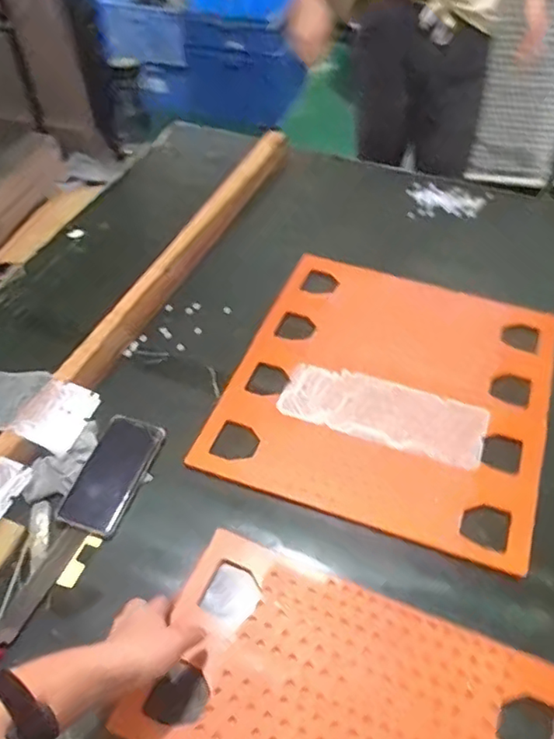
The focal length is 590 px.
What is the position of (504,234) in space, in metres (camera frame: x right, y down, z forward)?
(0.442, -0.259, 1.152)

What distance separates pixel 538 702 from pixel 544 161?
207.7 cm

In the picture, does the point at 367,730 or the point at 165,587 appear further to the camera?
the point at 165,587

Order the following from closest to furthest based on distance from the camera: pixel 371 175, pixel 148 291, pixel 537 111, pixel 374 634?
pixel 374 634 → pixel 148 291 → pixel 371 175 → pixel 537 111

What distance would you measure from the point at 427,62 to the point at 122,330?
1.132 meters

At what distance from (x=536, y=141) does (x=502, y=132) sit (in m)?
0.143

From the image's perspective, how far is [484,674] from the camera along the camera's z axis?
575 millimetres

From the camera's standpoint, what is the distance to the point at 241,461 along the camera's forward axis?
755mm

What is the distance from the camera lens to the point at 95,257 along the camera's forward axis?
106.0 cm

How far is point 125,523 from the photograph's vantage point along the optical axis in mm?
703

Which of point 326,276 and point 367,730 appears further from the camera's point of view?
point 326,276

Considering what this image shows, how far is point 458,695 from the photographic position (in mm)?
558

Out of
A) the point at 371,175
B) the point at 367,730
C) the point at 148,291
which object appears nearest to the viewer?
the point at 367,730

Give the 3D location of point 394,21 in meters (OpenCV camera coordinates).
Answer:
(0.283, -0.826, 1.482)

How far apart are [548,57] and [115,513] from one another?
1.990m

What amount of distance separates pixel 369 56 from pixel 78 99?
720 millimetres

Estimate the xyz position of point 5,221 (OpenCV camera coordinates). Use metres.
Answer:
(-0.493, -0.266, 1.124)

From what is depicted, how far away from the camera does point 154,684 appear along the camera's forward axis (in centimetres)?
57.2

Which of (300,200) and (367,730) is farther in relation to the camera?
(300,200)

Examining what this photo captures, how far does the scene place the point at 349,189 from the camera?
109.9cm

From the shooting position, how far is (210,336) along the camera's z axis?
92.8 cm

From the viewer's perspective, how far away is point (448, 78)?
1.566 metres

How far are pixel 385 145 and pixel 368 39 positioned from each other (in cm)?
26.1
